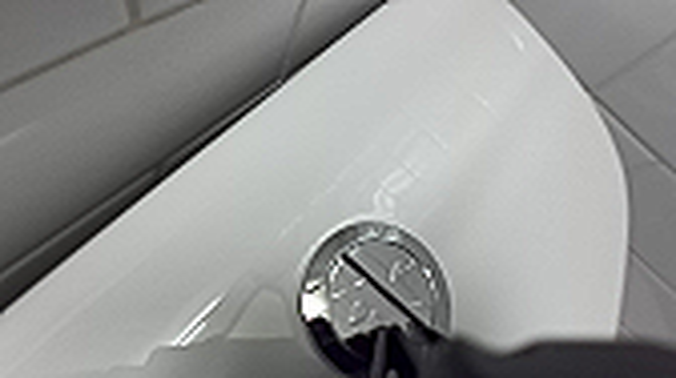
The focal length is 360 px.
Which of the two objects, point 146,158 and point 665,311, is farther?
point 665,311

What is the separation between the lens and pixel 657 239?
1.100ft

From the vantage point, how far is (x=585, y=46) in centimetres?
28.1

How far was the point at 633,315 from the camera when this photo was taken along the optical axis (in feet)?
1.33

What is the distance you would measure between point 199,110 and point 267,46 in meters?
0.04

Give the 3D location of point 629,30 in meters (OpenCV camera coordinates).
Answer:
(0.214, -0.122, 0.258)

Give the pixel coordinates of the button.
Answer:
[376,283]

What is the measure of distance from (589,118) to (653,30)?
0.291ft

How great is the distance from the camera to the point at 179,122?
0.15 meters

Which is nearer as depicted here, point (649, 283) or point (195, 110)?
point (195, 110)

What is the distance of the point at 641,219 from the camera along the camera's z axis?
33.4cm

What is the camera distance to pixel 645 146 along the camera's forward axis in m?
0.30

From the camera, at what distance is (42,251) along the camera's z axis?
143 mm

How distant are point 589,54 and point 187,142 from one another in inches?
12.09

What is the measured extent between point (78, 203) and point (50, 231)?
17mm

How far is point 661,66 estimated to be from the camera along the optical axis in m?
0.26

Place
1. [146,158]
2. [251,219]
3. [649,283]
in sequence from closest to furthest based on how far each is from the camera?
1. [146,158]
2. [251,219]
3. [649,283]

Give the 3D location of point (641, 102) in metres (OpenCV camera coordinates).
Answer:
(0.242, -0.076, 0.280)
